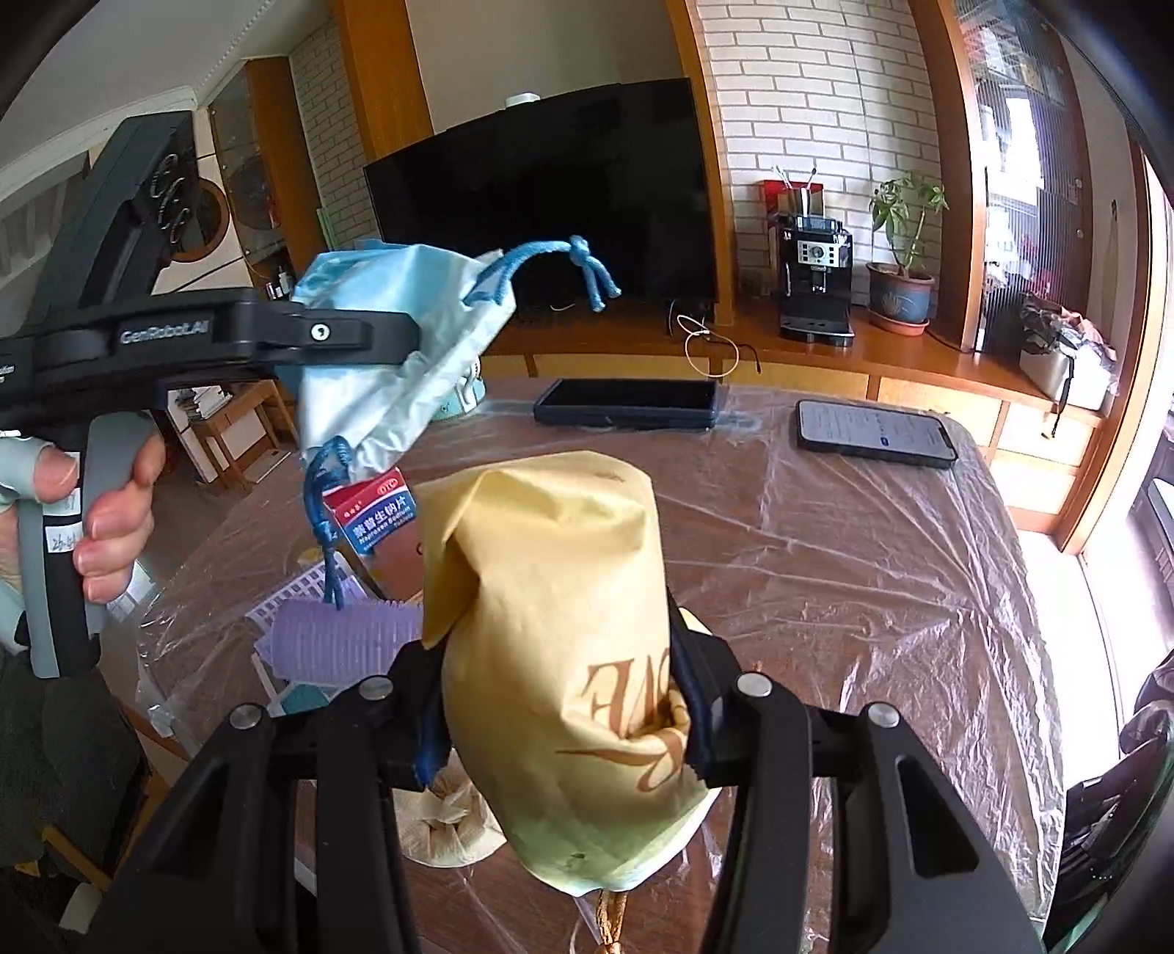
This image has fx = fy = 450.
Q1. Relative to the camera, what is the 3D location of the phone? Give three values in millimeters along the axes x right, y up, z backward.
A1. (250, 50, -300)

